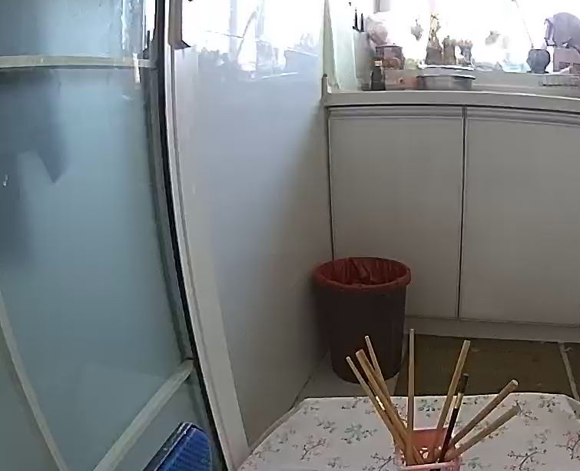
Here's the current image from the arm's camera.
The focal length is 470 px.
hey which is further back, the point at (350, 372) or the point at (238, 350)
The point at (350, 372).
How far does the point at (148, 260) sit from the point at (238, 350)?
Roughly 46.5 centimeters.
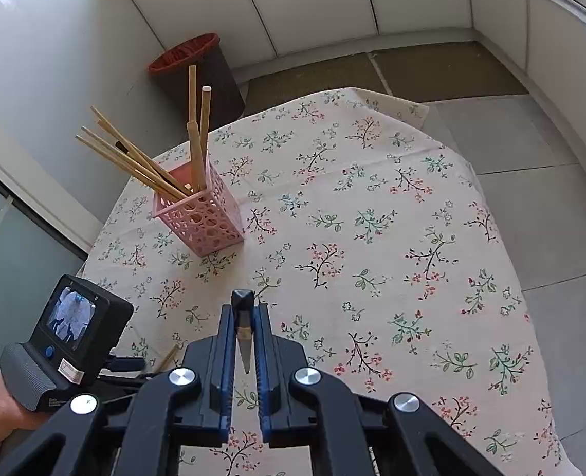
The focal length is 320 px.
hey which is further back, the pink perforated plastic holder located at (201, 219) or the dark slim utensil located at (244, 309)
The pink perforated plastic holder.
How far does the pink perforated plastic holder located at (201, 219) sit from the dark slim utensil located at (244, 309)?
Roughly 26.0 centimeters.
